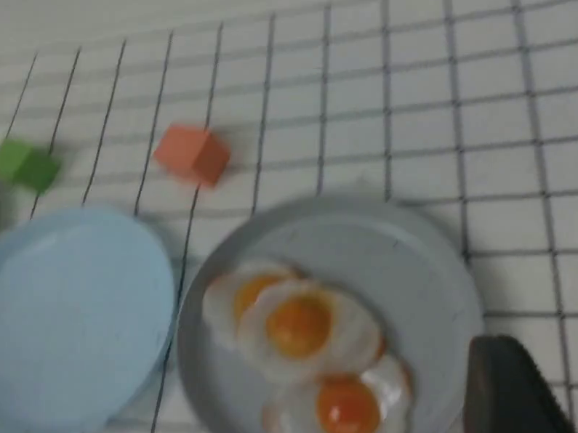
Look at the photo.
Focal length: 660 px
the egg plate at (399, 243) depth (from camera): 40.6 cm.
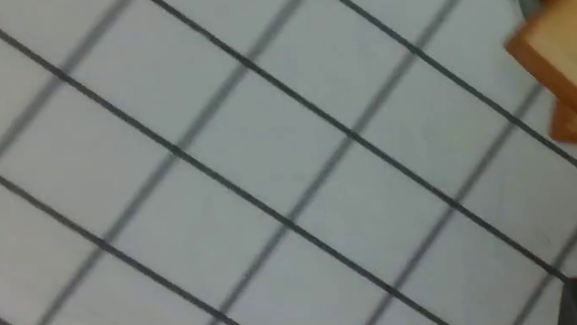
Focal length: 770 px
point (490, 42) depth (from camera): 29.7 cm.
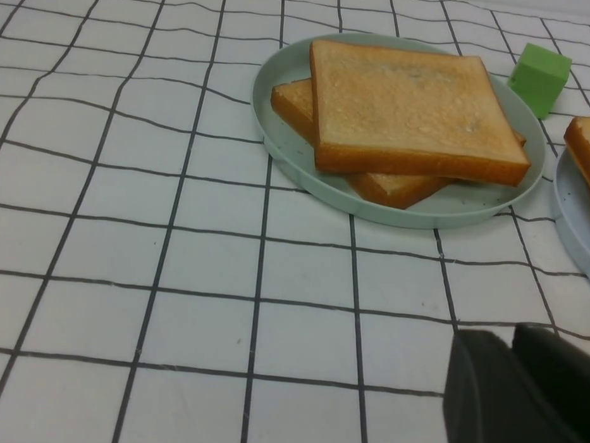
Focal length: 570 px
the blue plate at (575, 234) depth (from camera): 32.3 cm.
